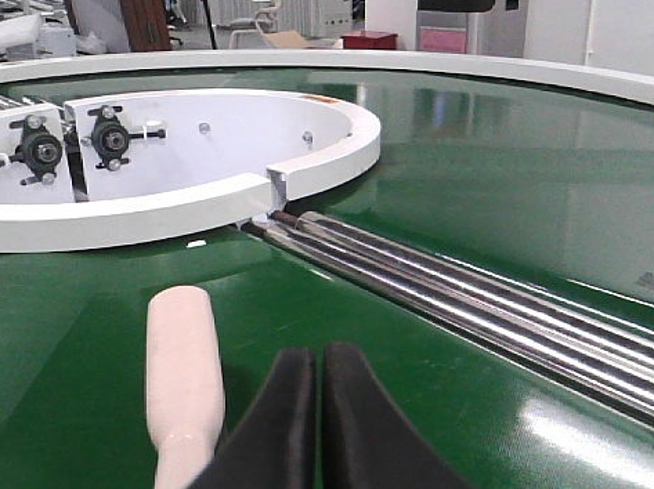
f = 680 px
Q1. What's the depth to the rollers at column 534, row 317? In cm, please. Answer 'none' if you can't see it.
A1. 50.3 centimeters.

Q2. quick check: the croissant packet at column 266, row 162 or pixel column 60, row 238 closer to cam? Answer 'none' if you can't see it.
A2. none

